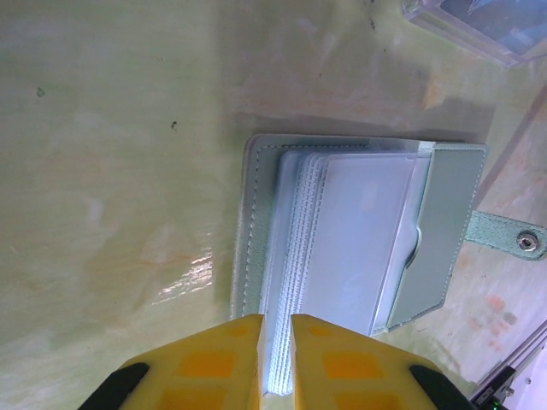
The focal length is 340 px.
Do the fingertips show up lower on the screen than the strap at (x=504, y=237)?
yes
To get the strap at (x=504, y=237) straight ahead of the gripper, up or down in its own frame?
down
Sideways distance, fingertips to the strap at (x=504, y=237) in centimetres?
right: 13.6
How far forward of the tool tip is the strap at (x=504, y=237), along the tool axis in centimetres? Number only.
9.9
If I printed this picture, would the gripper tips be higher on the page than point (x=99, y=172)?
no
